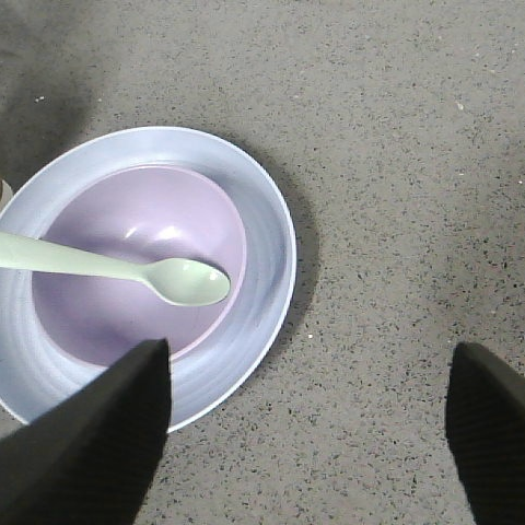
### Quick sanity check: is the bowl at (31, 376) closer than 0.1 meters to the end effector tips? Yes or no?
No.

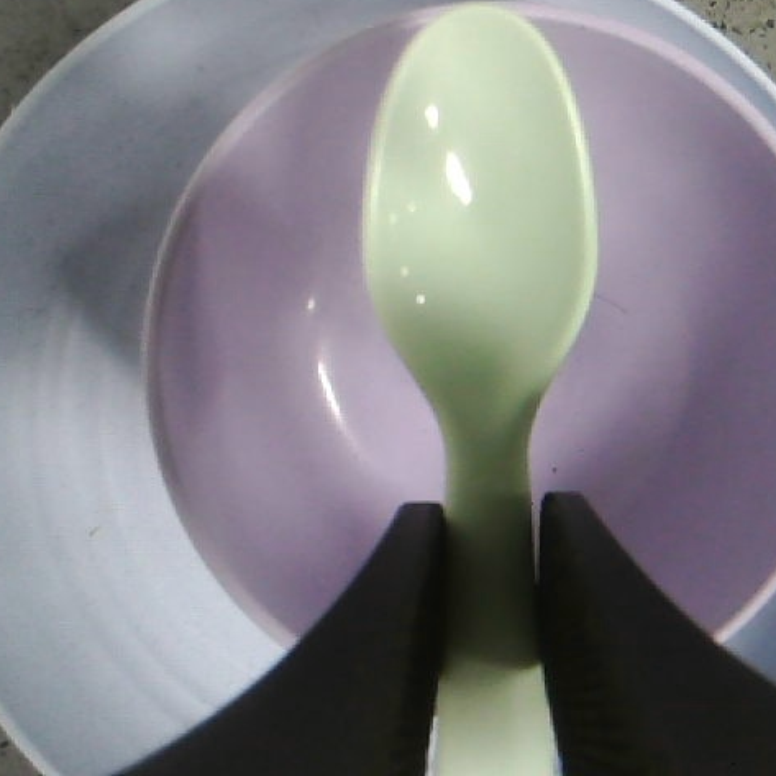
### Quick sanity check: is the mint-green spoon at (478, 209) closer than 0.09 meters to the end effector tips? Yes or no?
Yes.

